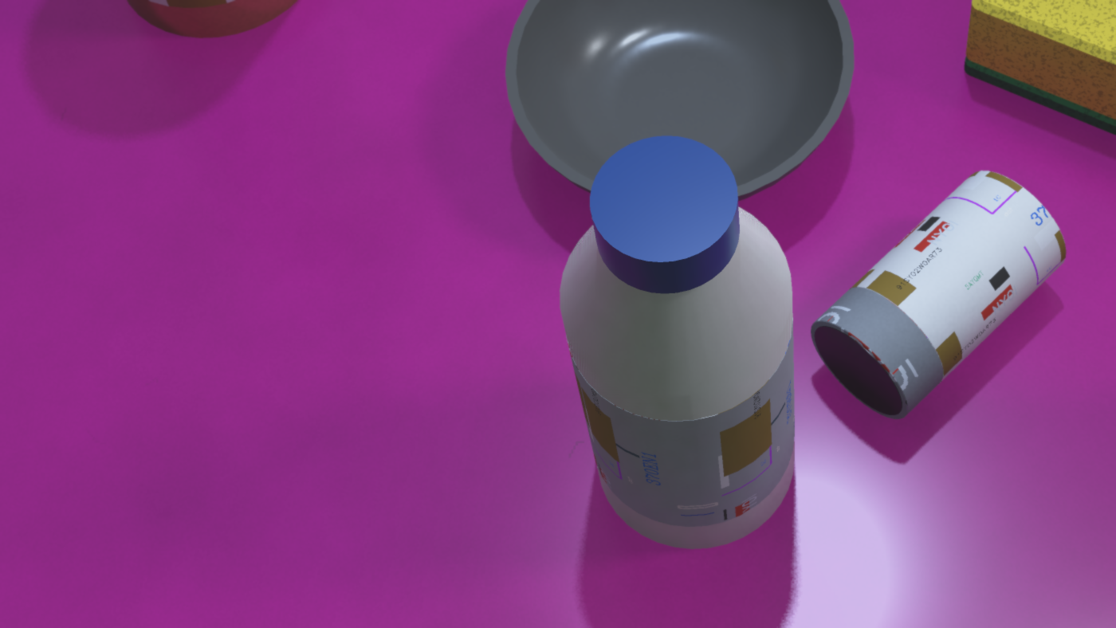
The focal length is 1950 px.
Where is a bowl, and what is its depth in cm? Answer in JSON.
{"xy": [680, 80], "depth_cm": 55.8}
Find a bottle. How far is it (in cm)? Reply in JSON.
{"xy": [682, 347], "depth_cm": 40.9}
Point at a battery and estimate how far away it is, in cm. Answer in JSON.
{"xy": [939, 293], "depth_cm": 48.5}
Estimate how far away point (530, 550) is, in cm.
49.9
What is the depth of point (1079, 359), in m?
0.51
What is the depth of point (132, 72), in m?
0.59
